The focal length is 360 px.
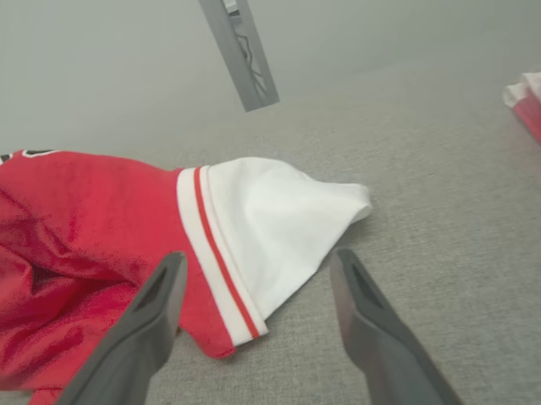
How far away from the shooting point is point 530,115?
22.2 cm

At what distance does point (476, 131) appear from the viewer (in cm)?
23.2

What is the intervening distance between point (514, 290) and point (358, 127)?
166 mm

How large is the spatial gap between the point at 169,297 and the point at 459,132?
0.219 metres

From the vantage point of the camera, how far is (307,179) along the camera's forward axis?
0.703 ft

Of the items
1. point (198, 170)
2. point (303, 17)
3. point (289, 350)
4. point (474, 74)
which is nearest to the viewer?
point (289, 350)

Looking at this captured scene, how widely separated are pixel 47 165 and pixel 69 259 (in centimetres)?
5.1

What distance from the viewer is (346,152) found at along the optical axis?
26.0 cm

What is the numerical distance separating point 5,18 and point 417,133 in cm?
68.7

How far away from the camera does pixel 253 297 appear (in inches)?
6.78

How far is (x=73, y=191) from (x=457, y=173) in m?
0.210

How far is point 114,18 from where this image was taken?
1.936 ft

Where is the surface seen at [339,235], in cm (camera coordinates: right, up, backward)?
(3.4, -1.7, -18.1)

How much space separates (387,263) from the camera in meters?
0.178

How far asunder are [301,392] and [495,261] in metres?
0.104

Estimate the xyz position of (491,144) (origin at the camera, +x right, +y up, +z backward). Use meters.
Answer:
(0.130, 0.034, -0.220)

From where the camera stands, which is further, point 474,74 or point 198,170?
point 474,74

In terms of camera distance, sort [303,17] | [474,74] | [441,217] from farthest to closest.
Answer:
[303,17], [474,74], [441,217]

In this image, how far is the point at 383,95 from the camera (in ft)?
1.027

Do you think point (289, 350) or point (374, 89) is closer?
point (289, 350)

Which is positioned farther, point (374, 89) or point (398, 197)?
point (374, 89)

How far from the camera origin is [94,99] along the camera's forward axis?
0.671m

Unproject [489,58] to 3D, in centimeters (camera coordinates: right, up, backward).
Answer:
(17.3, 11.5, -30.0)
